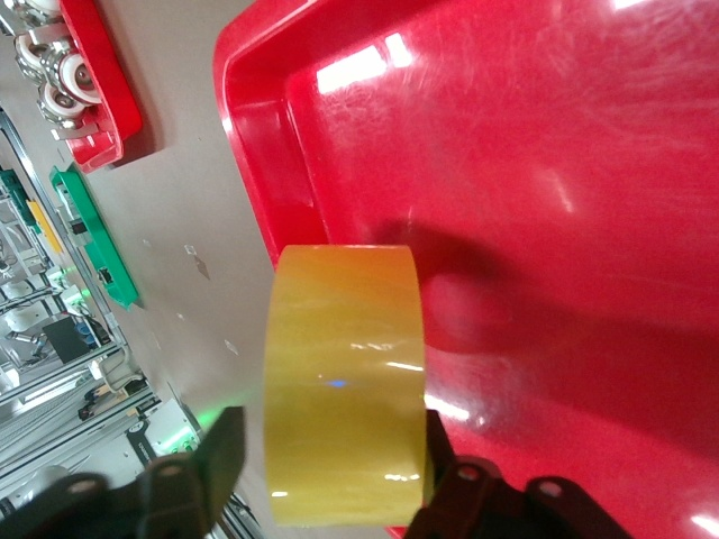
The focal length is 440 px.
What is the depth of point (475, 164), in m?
0.159
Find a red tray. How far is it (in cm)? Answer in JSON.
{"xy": [528, 140], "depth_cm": 14.0}
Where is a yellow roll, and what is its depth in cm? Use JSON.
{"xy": [345, 427], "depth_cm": 12.5}
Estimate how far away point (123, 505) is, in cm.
10.6
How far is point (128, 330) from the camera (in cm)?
145.8
